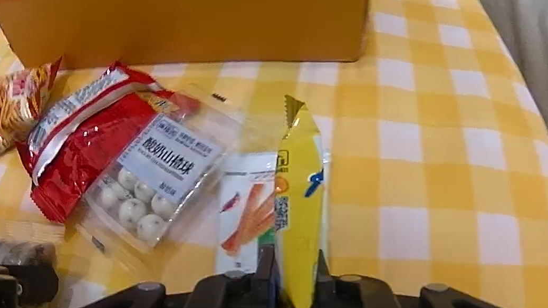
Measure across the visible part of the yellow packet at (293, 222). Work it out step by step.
Actual size ≈ 1.2 cm
Endpoints: (275, 222), (320, 223)
Size in the image = √((320 − 275)² + (223 − 222)²) = 45 px
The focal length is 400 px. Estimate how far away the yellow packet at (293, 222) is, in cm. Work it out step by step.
Depth = focal length × actual size ÷ size in the image = 400 × 1.2 ÷ 45 = 10.7 cm
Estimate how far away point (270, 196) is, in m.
0.21
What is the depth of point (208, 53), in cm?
27.7
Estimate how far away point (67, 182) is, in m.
0.20
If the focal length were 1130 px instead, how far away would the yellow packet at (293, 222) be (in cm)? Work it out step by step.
Depth = focal length × actual size ÷ size in the image = 1130 × 1.2 ÷ 45 = 30.1 cm
